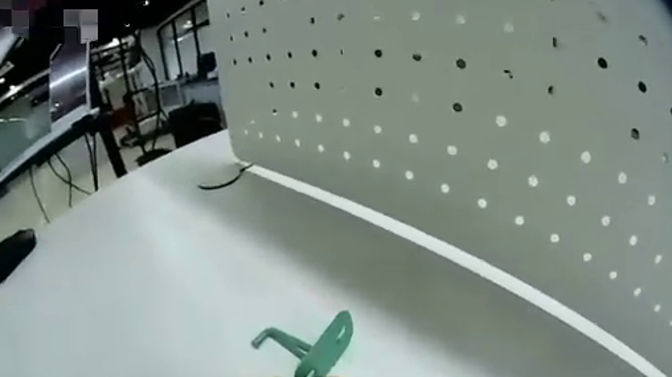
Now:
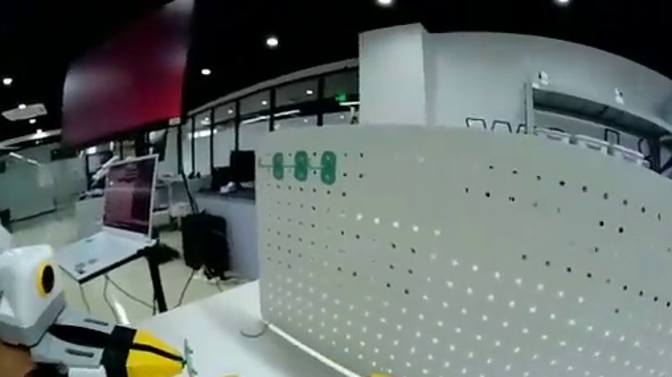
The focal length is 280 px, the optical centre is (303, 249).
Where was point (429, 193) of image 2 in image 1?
out of view
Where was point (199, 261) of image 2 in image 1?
hidden
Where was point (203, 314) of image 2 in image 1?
[145, 179]
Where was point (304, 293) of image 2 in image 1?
[299, 66]
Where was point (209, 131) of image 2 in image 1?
[192, 33]
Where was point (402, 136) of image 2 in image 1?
out of view
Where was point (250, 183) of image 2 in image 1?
hidden
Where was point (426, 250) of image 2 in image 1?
out of view
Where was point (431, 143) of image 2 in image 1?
out of view
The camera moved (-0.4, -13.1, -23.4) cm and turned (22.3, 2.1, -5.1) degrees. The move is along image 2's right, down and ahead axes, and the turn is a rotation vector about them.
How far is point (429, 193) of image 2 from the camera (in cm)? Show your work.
Match in image 1: out of view, so can't triangulate
Depth by eye ≈ 27.3 cm
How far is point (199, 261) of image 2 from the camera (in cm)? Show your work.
Match in image 1: hidden, so can't triangulate
Depth by eye ≈ 270.1 cm
